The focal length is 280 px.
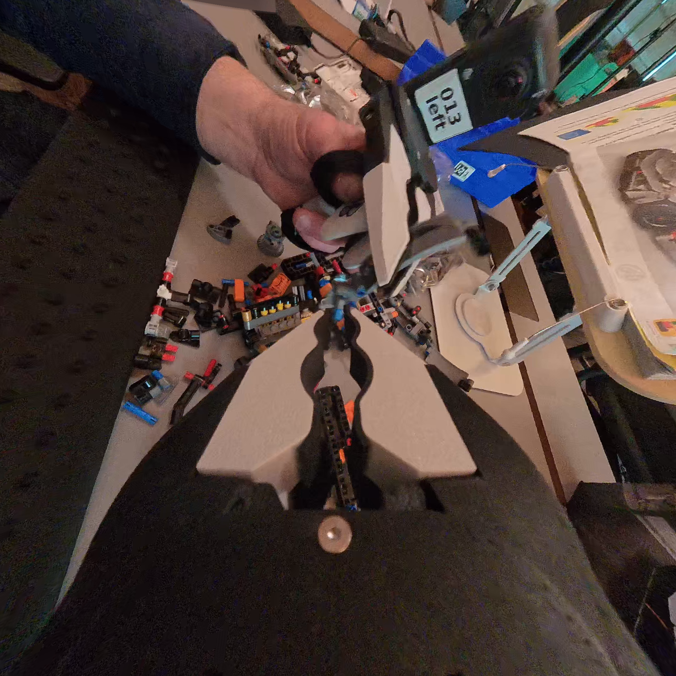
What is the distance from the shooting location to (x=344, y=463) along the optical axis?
24.9cm

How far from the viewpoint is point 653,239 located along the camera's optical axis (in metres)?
0.26

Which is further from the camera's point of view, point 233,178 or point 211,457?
point 233,178

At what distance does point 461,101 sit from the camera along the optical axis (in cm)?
19.2

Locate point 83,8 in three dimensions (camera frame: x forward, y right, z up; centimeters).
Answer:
(19.5, -17.6, 22.7)

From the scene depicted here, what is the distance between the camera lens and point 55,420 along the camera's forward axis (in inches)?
6.53

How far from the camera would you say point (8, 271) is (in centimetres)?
18.3

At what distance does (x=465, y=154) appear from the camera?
1.761 ft

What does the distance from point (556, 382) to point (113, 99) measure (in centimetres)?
69.5

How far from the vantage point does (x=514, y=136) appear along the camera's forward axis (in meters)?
0.44

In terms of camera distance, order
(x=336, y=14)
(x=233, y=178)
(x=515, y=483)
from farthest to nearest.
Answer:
(x=336, y=14) → (x=233, y=178) → (x=515, y=483)

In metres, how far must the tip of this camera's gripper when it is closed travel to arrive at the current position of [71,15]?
0.28

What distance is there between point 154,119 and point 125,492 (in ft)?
1.12

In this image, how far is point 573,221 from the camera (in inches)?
11.36

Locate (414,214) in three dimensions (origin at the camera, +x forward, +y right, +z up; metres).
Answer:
(0.178, 0.048, 0.077)

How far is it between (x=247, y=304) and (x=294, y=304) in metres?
0.04

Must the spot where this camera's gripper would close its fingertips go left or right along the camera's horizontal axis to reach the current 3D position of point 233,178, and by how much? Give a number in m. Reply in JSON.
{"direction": "left", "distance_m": 0.120}

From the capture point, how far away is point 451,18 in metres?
1.04

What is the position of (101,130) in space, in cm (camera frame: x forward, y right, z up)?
(24.9, -20.7, 18.2)

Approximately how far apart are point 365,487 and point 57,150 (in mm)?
378

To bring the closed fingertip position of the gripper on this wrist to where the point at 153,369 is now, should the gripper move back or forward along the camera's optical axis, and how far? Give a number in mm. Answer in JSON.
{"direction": "forward", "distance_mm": 63}

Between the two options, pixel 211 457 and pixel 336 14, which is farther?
pixel 336 14

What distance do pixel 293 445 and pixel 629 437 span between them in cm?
136.0

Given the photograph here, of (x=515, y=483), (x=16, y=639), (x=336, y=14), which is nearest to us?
(x=515, y=483)

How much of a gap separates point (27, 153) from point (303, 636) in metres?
0.48

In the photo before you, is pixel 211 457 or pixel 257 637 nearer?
pixel 257 637

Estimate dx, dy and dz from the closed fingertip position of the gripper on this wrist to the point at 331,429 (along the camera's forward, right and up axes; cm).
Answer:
(9.9, -0.7, -9.6)
